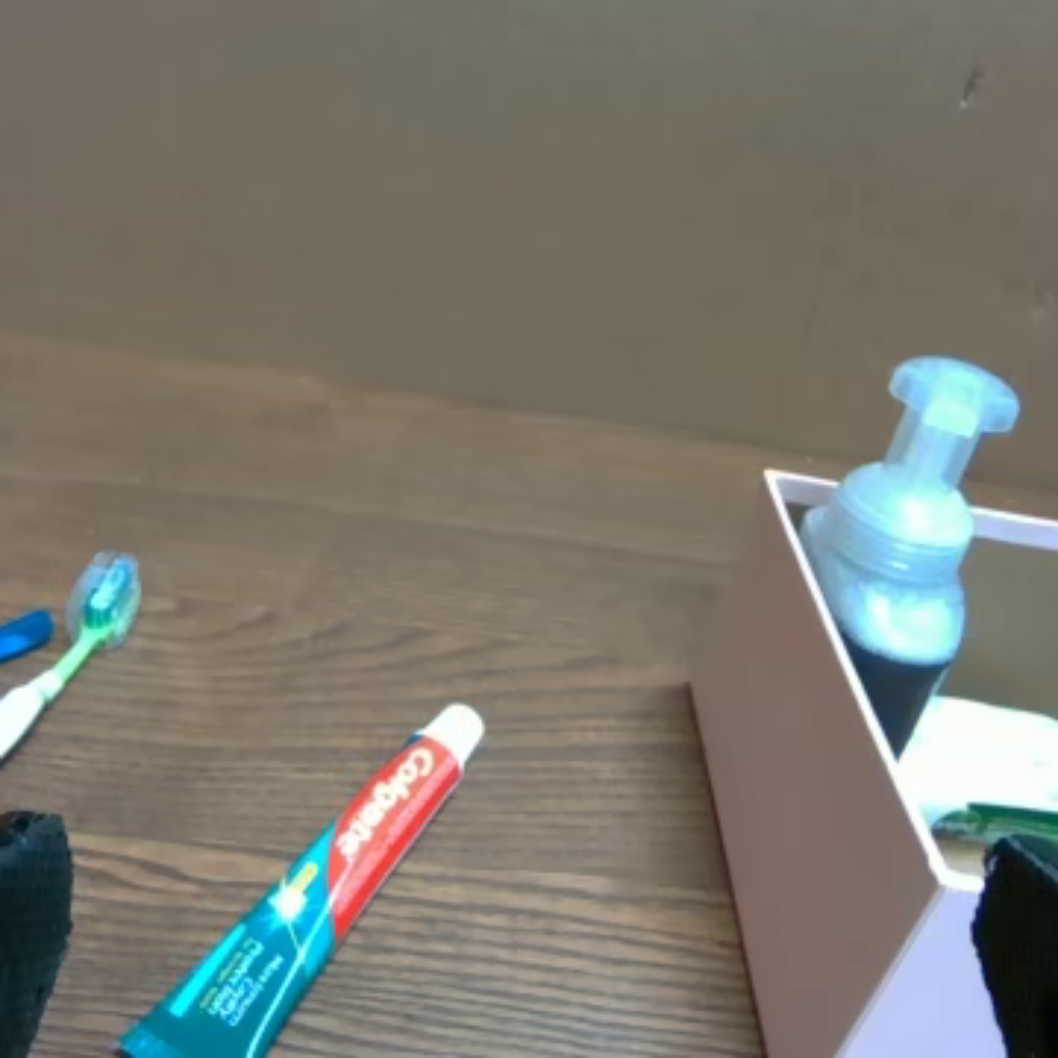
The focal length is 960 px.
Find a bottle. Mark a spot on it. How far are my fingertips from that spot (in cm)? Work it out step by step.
Where the fingertips would meet: at (511, 870), depth: about 9.5 cm
Bottle: at (891, 530), depth: about 27.9 cm
Forward = object depth - fingertip depth = 27.9 - 9.5 = 18.4 cm
Right of the fingertips: about 10.9 cm
Down from the fingertips: about -3.4 cm
Total distance = sqrt(forward^2 + right^2 + down^2) = sqrt(18.4^2 + 10.9^2 + (-3.4)^2) = 21.7 cm
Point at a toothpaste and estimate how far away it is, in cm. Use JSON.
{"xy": [227, 988], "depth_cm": 24.2}
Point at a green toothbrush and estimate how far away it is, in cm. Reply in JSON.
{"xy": [101, 606], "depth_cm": 34.8}
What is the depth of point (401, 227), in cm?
54.9
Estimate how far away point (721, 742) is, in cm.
34.3
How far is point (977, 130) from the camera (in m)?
0.533
